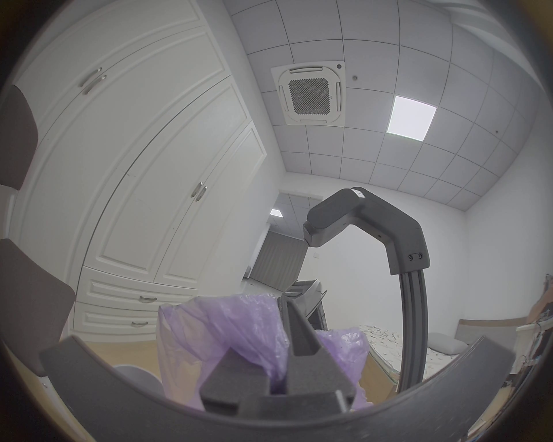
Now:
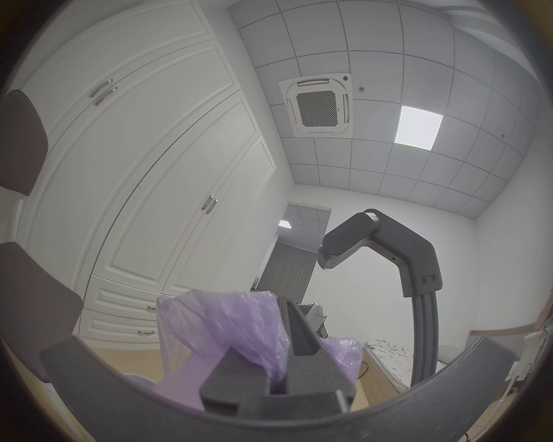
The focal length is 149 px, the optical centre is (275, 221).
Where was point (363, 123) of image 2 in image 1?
[355, 112]
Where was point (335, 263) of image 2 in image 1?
[321, 239]
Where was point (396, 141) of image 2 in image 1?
[388, 130]
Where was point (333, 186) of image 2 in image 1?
[325, 174]
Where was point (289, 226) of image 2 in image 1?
[280, 215]
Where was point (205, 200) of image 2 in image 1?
[194, 187]
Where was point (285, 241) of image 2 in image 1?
[277, 230]
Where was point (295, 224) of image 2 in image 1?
[286, 212]
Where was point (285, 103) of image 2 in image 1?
[277, 90]
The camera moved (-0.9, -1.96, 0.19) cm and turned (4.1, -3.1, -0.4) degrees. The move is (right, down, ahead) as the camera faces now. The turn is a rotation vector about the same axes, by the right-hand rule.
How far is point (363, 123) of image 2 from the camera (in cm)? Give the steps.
Match in image 1: (355, 112)
Lens distortion: too large to triangulate
Depth by eye ≈ 155.6 cm
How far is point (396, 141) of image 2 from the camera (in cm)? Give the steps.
Match in image 1: (388, 130)
Lens distortion: too large to triangulate
Depth by eye ≈ 150.0 cm
